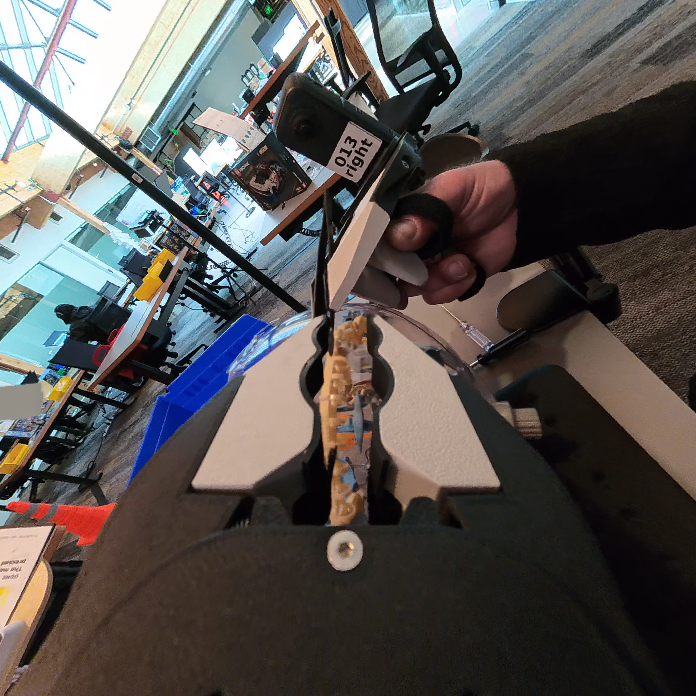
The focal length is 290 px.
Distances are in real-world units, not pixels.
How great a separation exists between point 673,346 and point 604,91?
1.43 metres

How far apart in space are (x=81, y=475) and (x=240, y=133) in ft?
15.59

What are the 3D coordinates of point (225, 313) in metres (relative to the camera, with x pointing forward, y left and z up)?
(3.090, 1.295, 0.366)

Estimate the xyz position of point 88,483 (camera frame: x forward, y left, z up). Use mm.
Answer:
(3341, 2968, -1545)

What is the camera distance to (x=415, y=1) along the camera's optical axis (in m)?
1.48

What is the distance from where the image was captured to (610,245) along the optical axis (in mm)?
1036

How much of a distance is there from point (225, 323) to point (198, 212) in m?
1.34

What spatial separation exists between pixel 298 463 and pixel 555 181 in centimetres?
24.6

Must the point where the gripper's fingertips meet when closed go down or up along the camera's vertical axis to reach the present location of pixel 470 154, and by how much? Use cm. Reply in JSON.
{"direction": "up", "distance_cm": 21.9}

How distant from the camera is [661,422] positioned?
197 millimetres

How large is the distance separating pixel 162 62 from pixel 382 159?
290.74 inches

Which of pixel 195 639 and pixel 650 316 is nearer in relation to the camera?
pixel 195 639

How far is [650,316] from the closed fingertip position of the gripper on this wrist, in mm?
1150

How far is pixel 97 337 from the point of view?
3.24 metres

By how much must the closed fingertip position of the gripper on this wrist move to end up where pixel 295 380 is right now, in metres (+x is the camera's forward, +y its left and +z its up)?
(-0.059, 0.017, -0.026)

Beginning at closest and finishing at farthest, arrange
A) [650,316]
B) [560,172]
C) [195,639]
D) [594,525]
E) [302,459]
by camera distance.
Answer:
[195,639]
[302,459]
[594,525]
[560,172]
[650,316]

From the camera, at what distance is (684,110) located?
0.18 meters

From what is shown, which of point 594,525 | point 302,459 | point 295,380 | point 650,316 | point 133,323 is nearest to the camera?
point 302,459

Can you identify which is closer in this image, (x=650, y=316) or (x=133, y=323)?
(x=650, y=316)

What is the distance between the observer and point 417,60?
5.325ft

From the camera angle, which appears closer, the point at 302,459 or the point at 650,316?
the point at 302,459

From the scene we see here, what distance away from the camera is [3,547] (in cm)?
34.3

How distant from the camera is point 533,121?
1630 mm

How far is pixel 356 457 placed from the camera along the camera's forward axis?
0.441 ft

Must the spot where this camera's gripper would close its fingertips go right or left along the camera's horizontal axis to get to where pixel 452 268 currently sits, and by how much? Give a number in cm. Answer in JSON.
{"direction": "right", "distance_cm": 7.4}

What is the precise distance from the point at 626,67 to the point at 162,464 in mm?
2364

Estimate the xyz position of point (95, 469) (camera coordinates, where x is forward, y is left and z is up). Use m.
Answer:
(3.656, 3.166, -1.523)
